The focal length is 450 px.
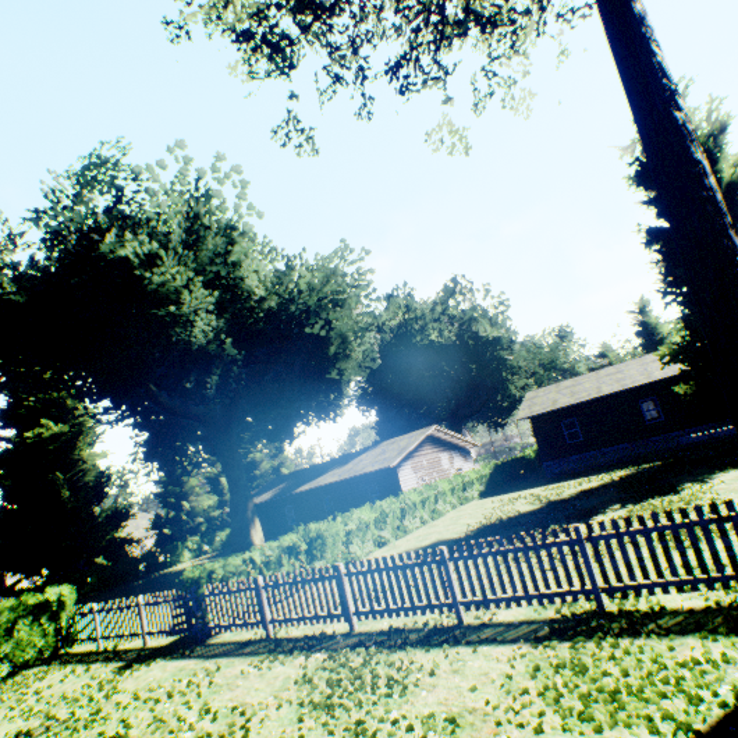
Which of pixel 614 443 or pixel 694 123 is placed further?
pixel 614 443

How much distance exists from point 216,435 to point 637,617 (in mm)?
30114

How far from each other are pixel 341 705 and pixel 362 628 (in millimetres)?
3164

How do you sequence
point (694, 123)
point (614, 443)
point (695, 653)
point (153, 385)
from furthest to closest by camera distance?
point (153, 385) → point (614, 443) → point (694, 123) → point (695, 653)

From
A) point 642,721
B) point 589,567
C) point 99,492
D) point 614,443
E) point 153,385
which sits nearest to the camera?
point 642,721

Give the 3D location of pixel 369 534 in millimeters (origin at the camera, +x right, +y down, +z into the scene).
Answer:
(61, 6948, 18109)

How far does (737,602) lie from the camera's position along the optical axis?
18.6 ft

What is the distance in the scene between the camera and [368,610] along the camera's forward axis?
8.97 meters

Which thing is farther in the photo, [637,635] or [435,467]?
[435,467]

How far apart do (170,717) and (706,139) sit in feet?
108

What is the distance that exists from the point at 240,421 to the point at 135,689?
26042 mm

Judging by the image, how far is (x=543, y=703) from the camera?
4733mm

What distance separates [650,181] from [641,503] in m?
20.7

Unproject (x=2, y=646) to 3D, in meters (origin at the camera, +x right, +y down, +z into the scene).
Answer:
(-10.80, 8.28, 13.22)

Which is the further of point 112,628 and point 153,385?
point 153,385

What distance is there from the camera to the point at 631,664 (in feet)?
16.2

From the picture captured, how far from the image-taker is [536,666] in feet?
18.0

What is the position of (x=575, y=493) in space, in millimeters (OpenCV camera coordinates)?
(9530, 5810, 19624)

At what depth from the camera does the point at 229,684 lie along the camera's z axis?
798 cm

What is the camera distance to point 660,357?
81.9 ft

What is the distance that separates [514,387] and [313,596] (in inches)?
1662

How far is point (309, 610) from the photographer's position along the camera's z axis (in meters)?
9.82

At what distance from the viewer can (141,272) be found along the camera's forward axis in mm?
23693
